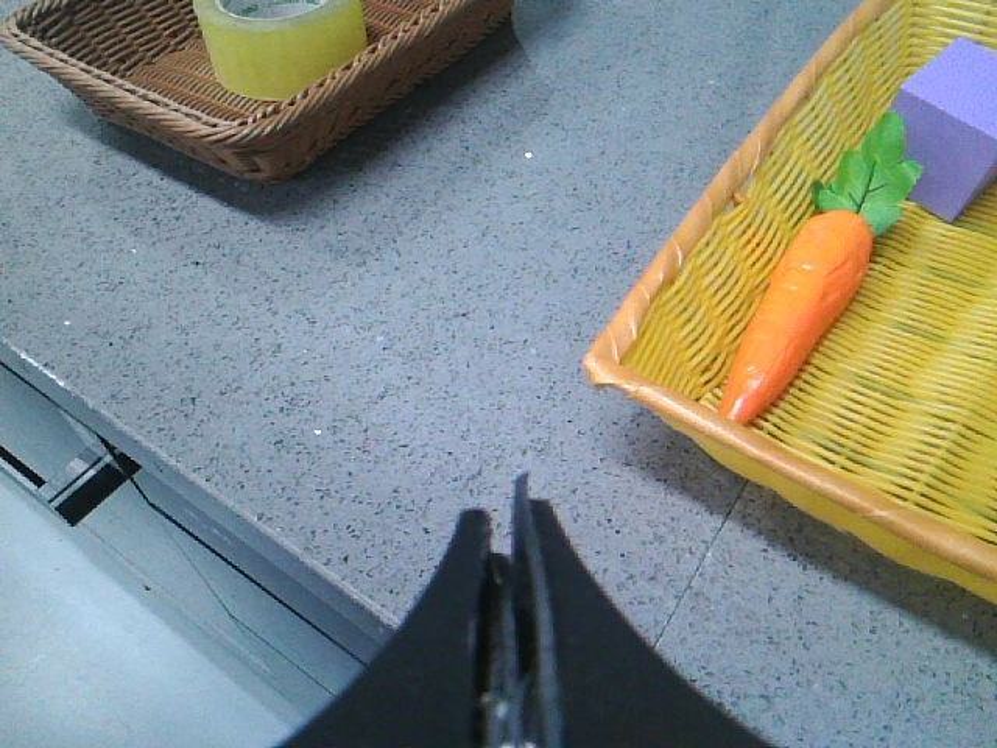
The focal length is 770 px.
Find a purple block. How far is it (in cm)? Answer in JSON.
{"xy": [954, 102], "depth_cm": 39.2}
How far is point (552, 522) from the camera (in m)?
0.107
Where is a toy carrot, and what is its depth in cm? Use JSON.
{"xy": [803, 304], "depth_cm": 35.3}
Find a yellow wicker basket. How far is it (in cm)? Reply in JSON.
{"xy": [701, 423], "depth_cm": 27.5}
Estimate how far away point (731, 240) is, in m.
0.370
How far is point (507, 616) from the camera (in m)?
0.099
